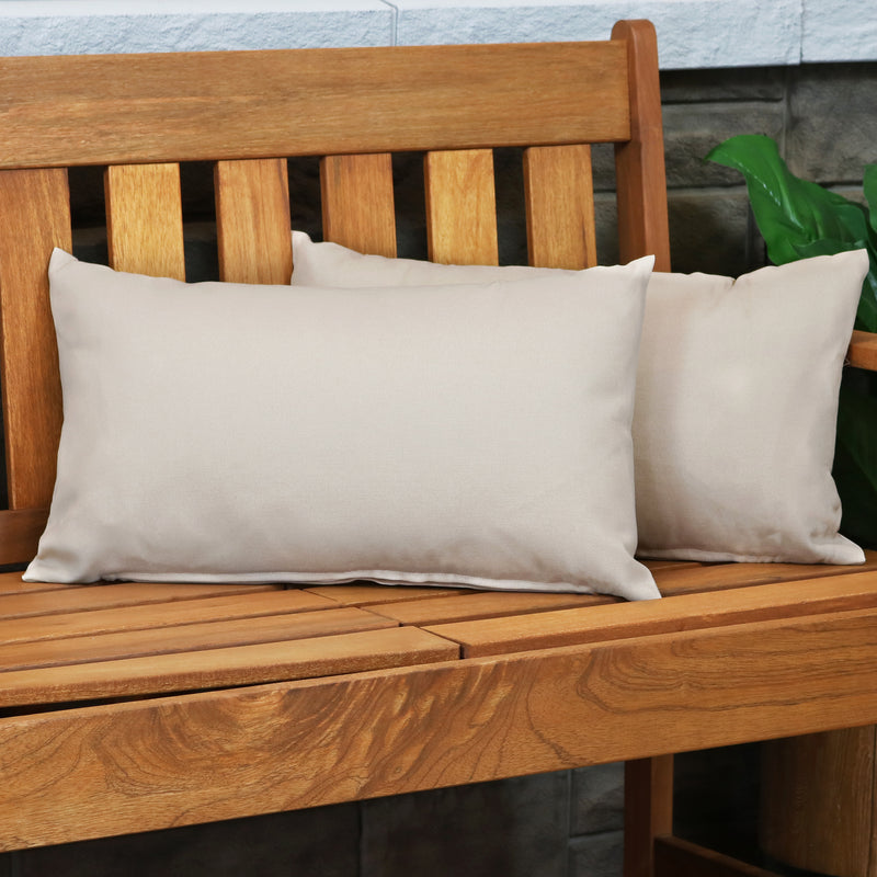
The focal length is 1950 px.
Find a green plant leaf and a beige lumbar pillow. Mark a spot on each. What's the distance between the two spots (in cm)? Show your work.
Green plant leaf: at (789, 200), depth ≈ 187.5 cm
Beige lumbar pillow: at (345, 431), depth ≈ 159.3 cm
Gap across the image ≈ 47.0 cm
Depth gap = 187.5 - 159.3 = 28.2 cm
Total distance = √(gap across the image² + depth gap²) = √(47.0² + 28.2²) = 54.8 cm
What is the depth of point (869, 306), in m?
1.897
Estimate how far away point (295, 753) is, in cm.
143.4
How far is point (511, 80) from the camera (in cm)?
187.4
